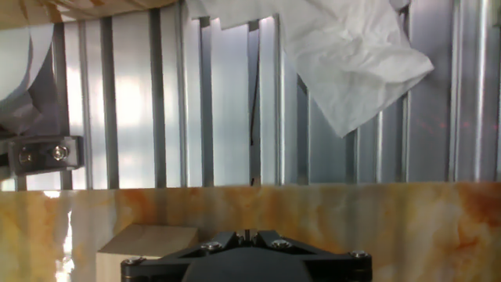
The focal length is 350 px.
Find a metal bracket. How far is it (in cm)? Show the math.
Pixel: (39, 153)
Edges: (45, 138), (48, 171)
Span in the image = sqrt((48 - 45)^2 + (171 - 138)^2) = 33 px
True span: about 2.8 cm
Depth = focal length * true span / span in the image = 350 * 2.8 / 33 = 29.7 cm
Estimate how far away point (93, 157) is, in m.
0.298
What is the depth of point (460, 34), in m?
0.282
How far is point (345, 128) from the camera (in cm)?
28.9
